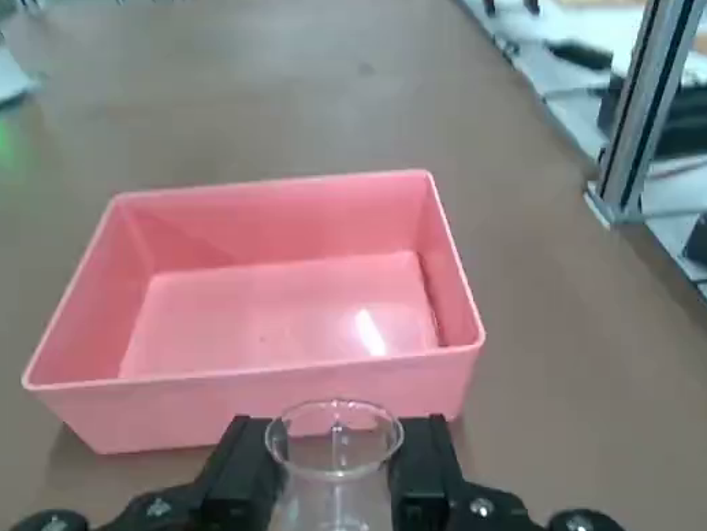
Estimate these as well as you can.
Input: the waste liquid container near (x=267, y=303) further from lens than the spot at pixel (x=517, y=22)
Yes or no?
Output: no
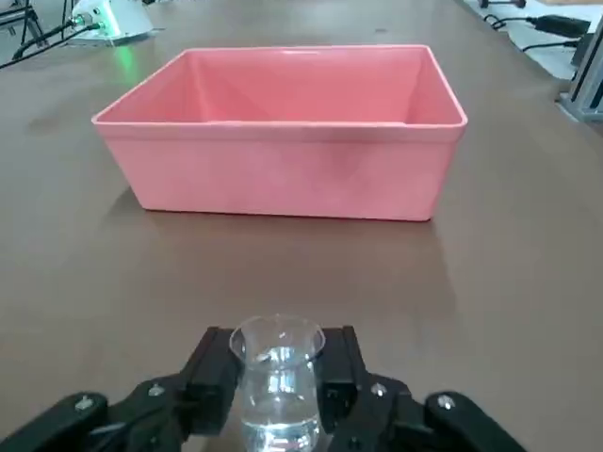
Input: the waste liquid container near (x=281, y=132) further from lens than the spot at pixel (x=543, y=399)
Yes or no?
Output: yes
